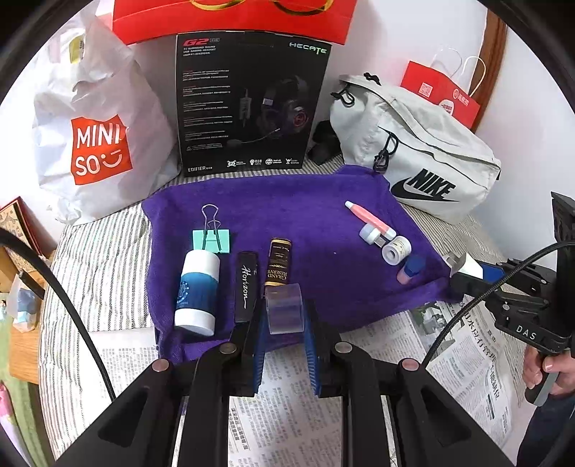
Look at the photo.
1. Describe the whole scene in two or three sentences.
Several small items, including a bottle, a binder clip and a slim black box, lie on a purple cloth spread over a table with a printed covering. Bags and a black headset box stand behind the cloth. A gripper reaches in from the bottom with a small shiny block at its tips, and a second, hand-held gripper comes in from the right.
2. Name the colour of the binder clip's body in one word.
Green
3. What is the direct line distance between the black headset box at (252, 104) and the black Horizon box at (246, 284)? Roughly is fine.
The black headset box at (252, 104) and the black Horizon box at (246, 284) sit about 24cm from each other.
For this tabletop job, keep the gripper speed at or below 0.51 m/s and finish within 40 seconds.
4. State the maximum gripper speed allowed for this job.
0.51 m/s
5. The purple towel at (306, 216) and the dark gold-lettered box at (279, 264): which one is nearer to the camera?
Looking at the purple towel at (306, 216) and the dark gold-lettered box at (279, 264), what sits nearer the lens is the dark gold-lettered box.
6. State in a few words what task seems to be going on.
Handling small items with grippers
